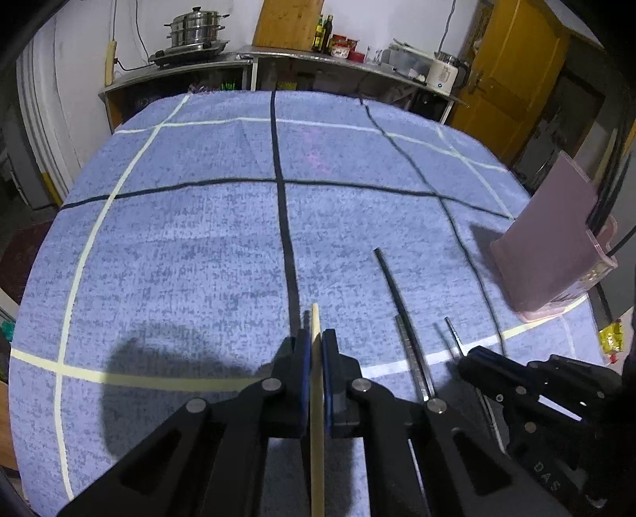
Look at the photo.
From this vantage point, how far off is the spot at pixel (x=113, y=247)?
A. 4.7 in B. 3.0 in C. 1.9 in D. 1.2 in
A. 4.7 in
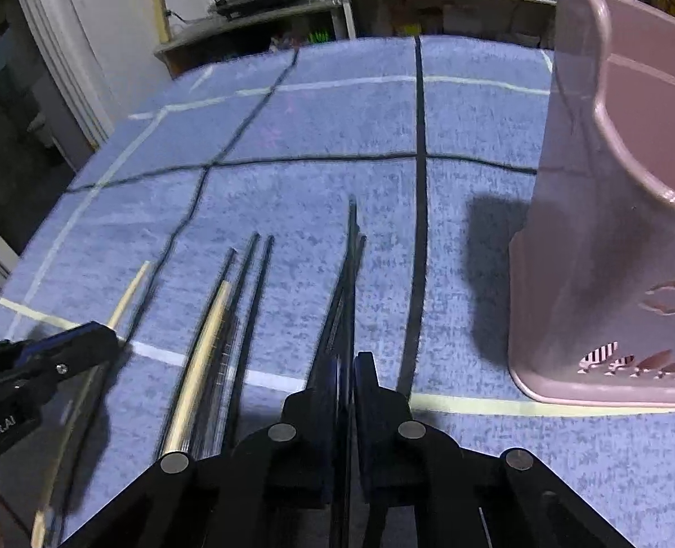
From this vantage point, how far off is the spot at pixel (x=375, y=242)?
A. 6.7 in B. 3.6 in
A. 6.7 in
